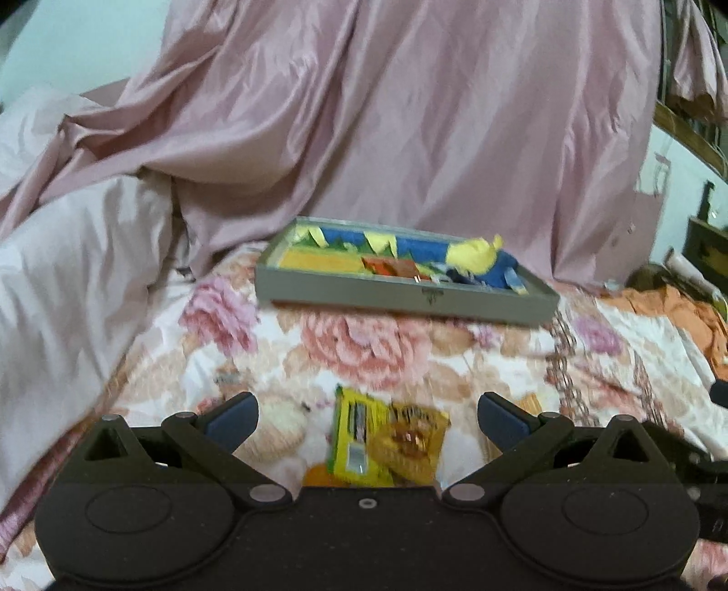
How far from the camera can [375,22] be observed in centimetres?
39.7

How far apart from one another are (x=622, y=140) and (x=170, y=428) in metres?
0.889

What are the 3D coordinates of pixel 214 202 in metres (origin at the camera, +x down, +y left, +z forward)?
(-0.160, 0.220, 0.439)

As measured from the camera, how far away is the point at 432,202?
62.5 centimetres

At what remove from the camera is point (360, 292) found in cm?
34.0

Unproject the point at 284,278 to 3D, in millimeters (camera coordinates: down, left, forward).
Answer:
(-35, 82, 330)

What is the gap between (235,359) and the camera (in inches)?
13.84

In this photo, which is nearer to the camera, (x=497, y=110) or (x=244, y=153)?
(x=244, y=153)

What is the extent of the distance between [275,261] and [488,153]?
454mm

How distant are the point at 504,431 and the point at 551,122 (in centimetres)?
73.2

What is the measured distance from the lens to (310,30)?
17.02 inches

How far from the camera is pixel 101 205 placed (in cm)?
25.2

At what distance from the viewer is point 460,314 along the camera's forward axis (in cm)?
35.9

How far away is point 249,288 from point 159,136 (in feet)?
1.087

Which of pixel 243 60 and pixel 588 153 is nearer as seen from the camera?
pixel 243 60

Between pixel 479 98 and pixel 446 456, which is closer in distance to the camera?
pixel 446 456

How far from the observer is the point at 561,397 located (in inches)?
14.54
